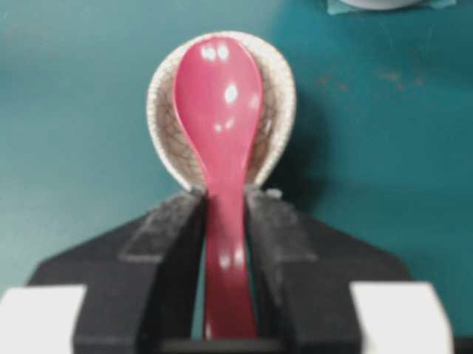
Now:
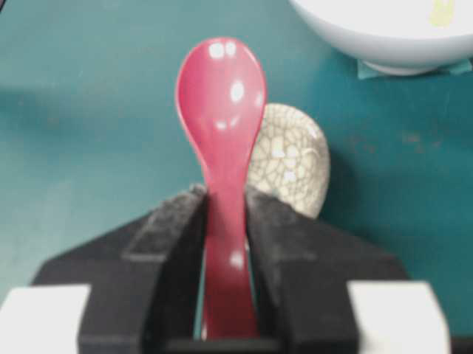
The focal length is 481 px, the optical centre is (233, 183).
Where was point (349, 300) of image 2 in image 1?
on the gripper
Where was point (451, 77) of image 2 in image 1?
[433, 11]
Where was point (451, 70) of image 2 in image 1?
[433, 4]
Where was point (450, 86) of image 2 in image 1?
[433, 20]
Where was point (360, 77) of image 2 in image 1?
[330, 12]
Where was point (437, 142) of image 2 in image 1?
[420, 80]
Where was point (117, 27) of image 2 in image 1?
out of view
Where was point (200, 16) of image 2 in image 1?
out of view
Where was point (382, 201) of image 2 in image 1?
[356, 145]
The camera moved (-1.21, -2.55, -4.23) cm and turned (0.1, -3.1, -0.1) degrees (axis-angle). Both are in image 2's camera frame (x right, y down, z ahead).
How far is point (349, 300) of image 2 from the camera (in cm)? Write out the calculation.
Same point in image 1: it moves with the camera, so can't triangulate
Depth by eye: about 7.7 cm
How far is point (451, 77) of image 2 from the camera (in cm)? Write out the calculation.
Same point in image 1: (433, 11)
Lens distortion: small
With the camera's turn undone = (433, 11) rotated by (-0.1, 3.1, 0.1) degrees = (464, 8)
Parallax in y = 8 - 77 = -69 px
Pixels from centre = 8 - 183 = -175 px
Depth = (focal length * move down - pixels from centre * move ahead) / parallax = (481 * (-2.55) - (-175) * (-4.23)) / (-69) = (-1226.55 - 740.25) / (-69) = -1966.8 / (-69) = 28.5 cm
